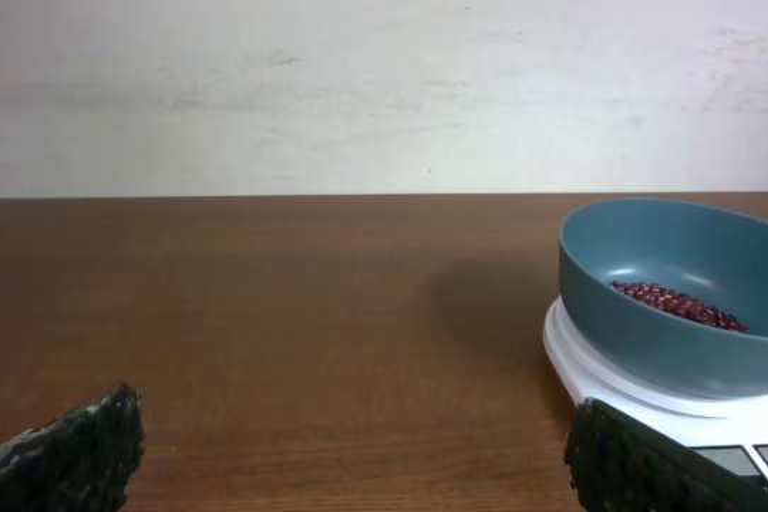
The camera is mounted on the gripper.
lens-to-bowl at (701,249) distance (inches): 13.8
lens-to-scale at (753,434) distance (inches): 10.6
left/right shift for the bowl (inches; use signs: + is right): 10.3
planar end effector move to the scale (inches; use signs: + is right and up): (9.1, -5.5)
